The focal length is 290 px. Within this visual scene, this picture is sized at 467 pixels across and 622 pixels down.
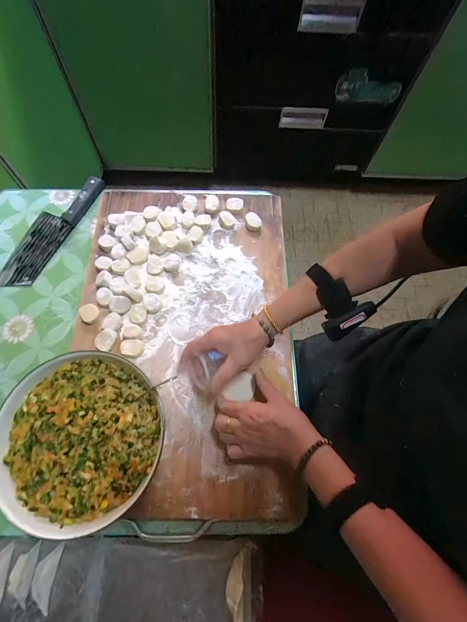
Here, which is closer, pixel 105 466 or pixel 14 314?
pixel 105 466

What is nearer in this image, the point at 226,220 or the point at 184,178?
the point at 226,220

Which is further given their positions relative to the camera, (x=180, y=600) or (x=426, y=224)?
(x=180, y=600)

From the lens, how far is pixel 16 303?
499 millimetres

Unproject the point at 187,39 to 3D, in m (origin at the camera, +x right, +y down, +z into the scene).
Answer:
(-0.120, -0.698, 0.745)

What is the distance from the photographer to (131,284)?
48.6 centimetres

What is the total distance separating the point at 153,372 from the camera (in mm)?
451

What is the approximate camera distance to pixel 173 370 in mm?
450

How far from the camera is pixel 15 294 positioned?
0.504 metres

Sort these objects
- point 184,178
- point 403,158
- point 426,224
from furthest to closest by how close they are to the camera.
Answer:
point 184,178, point 403,158, point 426,224

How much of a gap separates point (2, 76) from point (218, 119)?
61.5 centimetres

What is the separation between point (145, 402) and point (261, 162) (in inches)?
43.01

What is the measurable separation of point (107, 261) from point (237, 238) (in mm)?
240

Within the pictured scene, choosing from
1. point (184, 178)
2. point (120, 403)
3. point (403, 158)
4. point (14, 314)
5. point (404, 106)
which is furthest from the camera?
point (184, 178)

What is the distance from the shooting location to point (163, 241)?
518mm

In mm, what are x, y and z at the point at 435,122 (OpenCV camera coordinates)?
(589, -549, 863)

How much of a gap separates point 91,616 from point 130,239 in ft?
1.838

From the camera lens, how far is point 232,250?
537mm

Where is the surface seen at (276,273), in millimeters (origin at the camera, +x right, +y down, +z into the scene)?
(78, -68, 530)

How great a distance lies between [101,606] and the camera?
0.380 metres

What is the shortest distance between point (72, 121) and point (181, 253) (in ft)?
2.900

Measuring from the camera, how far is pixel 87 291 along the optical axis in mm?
499

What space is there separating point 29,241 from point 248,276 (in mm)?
431
